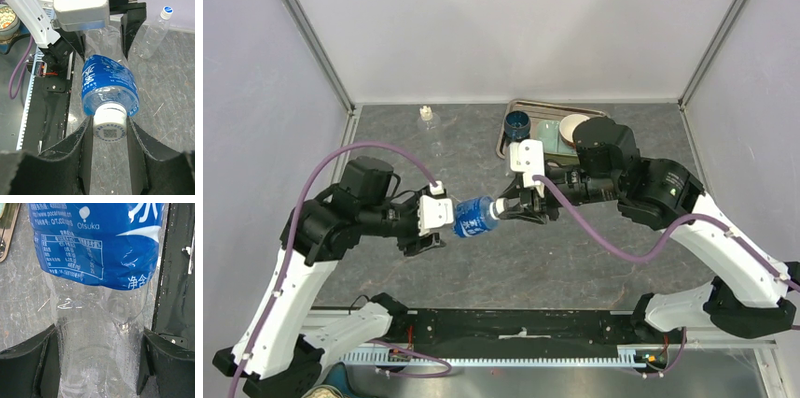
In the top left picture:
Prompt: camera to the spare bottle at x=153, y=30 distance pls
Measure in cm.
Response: About 53 cm.

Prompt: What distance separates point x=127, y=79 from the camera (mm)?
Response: About 183 mm from the camera.

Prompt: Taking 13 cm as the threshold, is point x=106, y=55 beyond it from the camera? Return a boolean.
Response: True

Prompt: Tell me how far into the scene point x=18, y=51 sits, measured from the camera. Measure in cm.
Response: Around 62 cm.

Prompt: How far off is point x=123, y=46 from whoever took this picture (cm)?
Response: Somewhere near 25 cm.

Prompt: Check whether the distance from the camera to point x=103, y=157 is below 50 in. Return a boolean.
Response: True

